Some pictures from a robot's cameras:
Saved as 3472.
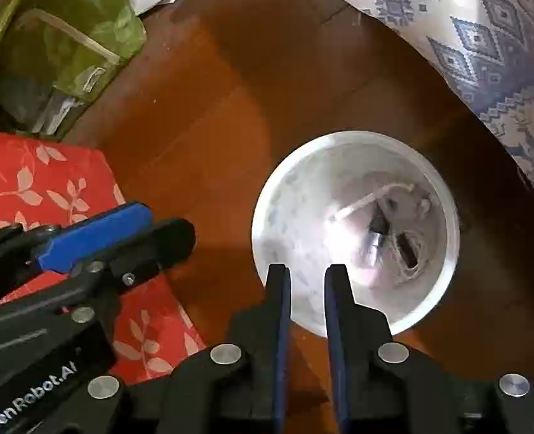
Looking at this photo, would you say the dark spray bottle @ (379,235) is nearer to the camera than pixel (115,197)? Yes.
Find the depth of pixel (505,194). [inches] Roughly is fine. Approx. 17 inches.
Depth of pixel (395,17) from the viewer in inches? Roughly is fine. Approx. 6 inches.
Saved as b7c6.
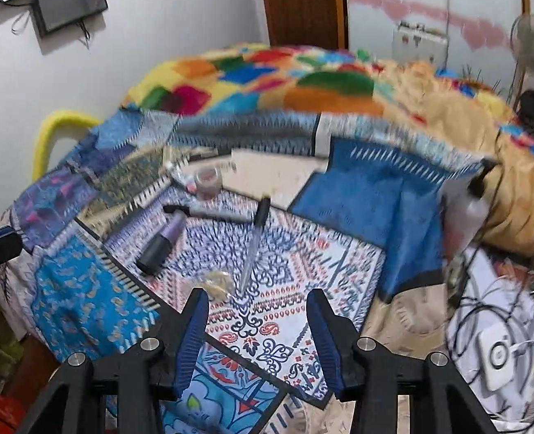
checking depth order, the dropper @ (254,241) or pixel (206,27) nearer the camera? The dropper @ (254,241).
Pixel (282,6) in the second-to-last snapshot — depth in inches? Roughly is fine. Approx. 22 inches.
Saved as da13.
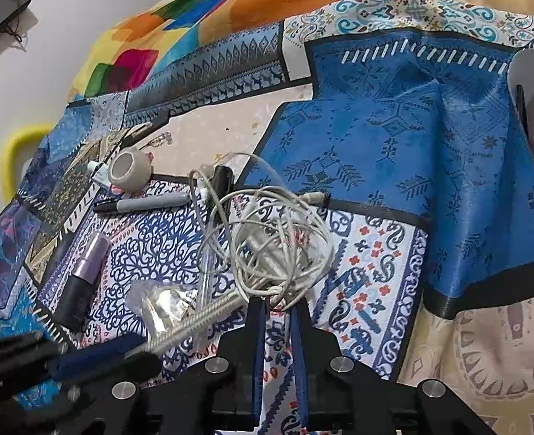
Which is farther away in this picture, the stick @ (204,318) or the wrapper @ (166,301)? The wrapper.
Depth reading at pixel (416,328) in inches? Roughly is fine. Approx. 5 inches.
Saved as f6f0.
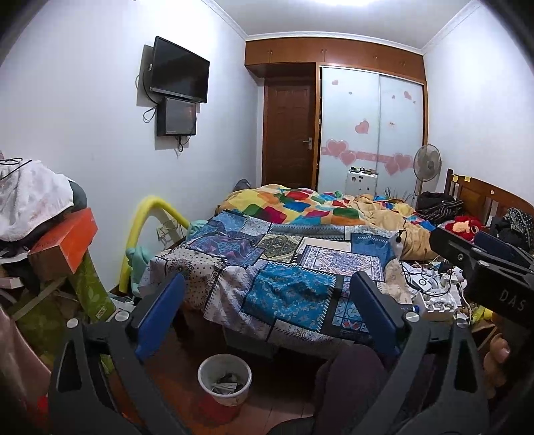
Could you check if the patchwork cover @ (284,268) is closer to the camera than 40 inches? Yes.
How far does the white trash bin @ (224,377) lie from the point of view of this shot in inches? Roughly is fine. Approx. 25 inches.
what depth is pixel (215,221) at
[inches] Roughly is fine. Approx. 42 inches.
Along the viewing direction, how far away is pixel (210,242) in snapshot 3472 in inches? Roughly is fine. Approx. 24 inches.
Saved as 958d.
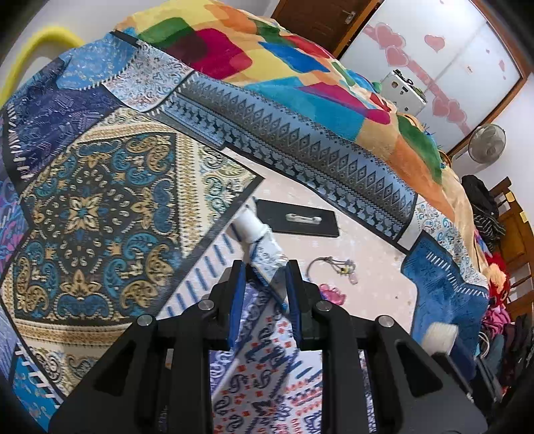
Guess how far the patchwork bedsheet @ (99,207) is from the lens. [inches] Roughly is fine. Approx. 4 inches.
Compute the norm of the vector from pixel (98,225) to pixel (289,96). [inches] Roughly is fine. Approx. 10 inches.
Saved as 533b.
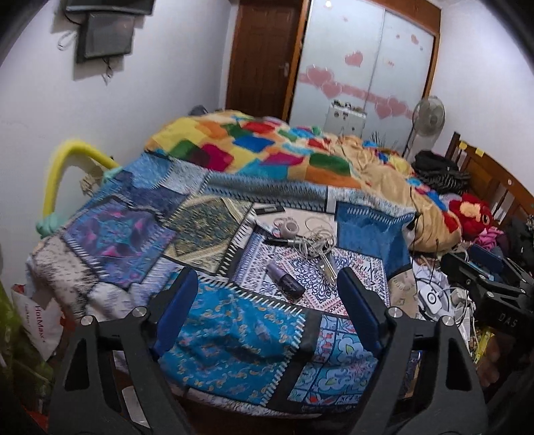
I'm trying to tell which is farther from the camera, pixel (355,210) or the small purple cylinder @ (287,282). Pixel (355,210).
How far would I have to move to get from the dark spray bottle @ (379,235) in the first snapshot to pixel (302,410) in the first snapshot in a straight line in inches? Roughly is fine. Approx. 12 inches.
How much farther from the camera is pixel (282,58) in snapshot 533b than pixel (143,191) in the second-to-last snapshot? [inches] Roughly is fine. 78 inches.
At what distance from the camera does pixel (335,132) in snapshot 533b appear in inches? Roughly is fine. Approx. 68 inches.
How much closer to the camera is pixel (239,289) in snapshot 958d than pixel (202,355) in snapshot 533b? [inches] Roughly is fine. 6 inches.
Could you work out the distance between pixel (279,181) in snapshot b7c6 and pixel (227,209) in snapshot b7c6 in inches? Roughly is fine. Approx. 3 inches.
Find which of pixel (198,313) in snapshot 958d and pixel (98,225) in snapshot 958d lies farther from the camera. Pixel (98,225) in snapshot 958d.
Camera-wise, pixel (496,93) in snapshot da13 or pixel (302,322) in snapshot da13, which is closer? Pixel (302,322) in snapshot da13.
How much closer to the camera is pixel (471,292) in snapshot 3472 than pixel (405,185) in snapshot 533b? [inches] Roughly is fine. 10 inches.
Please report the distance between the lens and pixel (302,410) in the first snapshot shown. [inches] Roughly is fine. Approx. 22 inches.
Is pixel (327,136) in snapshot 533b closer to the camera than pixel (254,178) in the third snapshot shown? No.
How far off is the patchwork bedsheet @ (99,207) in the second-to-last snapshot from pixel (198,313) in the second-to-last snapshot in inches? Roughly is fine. Approx. 4 inches.
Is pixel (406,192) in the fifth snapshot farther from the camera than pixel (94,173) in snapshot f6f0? No.
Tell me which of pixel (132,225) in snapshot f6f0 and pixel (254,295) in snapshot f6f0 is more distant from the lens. Pixel (132,225) in snapshot f6f0.
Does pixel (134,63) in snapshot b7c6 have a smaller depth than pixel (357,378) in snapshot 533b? No.
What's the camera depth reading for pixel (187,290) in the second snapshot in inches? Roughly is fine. Approx. 10 inches.
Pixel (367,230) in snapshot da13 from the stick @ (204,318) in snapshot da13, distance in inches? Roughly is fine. Approx. 4 inches.
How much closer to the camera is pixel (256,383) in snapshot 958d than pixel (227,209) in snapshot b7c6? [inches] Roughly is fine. 9 inches.
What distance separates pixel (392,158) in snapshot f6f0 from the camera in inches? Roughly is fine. Approx. 90 inches.
